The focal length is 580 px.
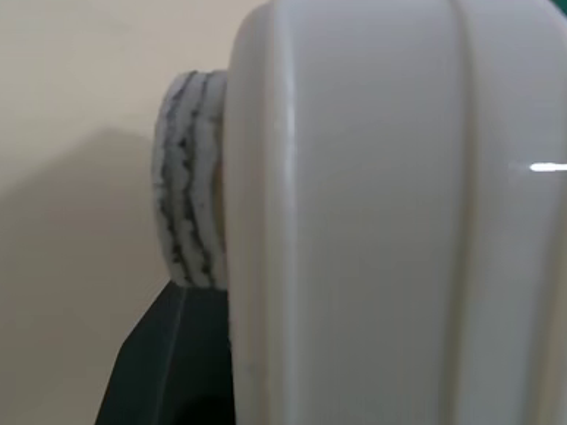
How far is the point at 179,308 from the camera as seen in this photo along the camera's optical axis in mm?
71

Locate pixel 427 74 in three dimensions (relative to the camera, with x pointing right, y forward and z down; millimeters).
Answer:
(14, 56, -14)

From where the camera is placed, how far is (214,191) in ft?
0.196

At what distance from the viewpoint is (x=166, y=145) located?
61 mm

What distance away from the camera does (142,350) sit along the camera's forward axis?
67 mm

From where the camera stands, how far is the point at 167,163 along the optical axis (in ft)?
0.198

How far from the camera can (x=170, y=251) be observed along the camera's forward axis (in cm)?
6.1

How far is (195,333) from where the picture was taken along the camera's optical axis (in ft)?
0.220

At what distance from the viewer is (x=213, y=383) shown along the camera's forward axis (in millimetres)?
62

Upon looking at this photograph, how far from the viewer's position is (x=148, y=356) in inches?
2.62

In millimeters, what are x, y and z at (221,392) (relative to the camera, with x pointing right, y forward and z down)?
(-6, 61, 19)
